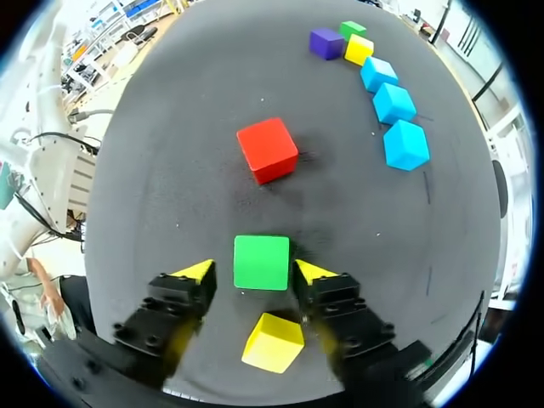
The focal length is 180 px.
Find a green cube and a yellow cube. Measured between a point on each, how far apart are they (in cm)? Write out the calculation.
Green cube: pixel (262, 263), depth ≈ 9.0 cm
Yellow cube: pixel (273, 342), depth ≈ 7.9 cm
Offset across the image ≈ 5.0 cm
Depth offset = 9.0 − 7.9 = 1.1 cm
Straight-line distance = √(offset across the image² + depth offset²) = √(5.0² + 1.1²) = 5.1 cm
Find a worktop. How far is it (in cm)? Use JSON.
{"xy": [170, 127], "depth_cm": 15.1}
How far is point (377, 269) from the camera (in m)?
0.11
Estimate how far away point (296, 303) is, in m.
0.11
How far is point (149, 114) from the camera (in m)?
0.16
